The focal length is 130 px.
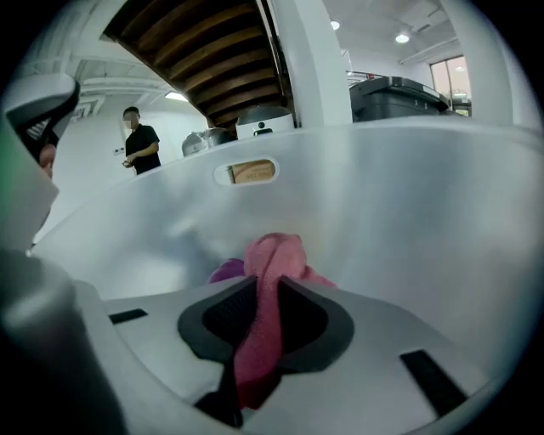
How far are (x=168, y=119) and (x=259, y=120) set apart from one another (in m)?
2.870

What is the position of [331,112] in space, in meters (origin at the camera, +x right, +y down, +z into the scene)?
(0.177, -0.306, 0.304)

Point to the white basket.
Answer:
[382, 211]

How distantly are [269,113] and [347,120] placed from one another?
2.649 ft

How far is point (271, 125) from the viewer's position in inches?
35.30

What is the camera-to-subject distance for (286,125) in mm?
919

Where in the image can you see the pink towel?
(274,256)

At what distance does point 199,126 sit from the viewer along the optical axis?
299.5 centimetres

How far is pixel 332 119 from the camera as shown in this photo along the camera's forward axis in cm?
31.5

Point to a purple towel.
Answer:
(223, 273)

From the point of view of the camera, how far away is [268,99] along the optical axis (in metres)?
1.537

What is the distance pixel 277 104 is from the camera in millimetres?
1571

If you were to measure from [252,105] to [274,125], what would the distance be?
1.268 metres

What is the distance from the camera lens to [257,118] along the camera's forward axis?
0.883 metres

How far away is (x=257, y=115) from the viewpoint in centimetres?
87.9

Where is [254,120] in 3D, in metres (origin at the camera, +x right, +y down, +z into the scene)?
(-0.143, -0.763, 0.892)
